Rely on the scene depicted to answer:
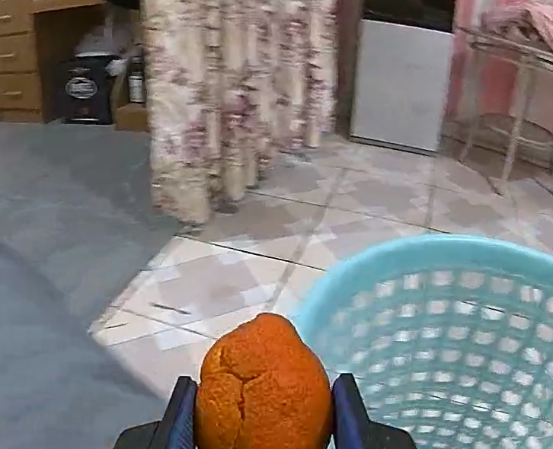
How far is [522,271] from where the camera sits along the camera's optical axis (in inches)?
12.05

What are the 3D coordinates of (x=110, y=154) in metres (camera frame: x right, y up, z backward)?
(-0.626, 0.277, -1.699)

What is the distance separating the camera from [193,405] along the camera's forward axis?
0.333ft

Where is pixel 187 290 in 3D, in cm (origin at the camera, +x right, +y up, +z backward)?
(-19.9, -14.6, -104.0)

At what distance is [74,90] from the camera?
77.62 inches

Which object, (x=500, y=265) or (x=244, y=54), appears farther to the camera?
(x=244, y=54)

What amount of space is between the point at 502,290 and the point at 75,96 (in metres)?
2.086

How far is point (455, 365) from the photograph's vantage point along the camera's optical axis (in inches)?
13.86

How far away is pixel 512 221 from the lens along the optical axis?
1376 mm

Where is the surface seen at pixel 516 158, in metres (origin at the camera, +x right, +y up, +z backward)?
(1.029, 0.305, -1.837)

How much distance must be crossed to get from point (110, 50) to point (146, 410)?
6.809 feet

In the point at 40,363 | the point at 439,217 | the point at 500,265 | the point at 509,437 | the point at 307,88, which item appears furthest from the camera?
the point at 307,88

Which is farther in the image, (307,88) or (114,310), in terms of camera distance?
(307,88)

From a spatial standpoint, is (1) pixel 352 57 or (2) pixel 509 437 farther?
(1) pixel 352 57

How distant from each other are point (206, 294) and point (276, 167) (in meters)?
0.695

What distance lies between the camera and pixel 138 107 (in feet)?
6.240

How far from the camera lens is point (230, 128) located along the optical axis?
1175 millimetres

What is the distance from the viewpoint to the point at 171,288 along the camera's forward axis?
104.4 centimetres

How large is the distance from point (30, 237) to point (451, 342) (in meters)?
1.213

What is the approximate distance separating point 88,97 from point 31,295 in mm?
1928

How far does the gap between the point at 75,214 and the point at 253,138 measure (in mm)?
571

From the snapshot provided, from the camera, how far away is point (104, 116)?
1982 millimetres

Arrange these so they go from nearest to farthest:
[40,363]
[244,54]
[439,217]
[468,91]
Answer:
[40,363]
[244,54]
[439,217]
[468,91]
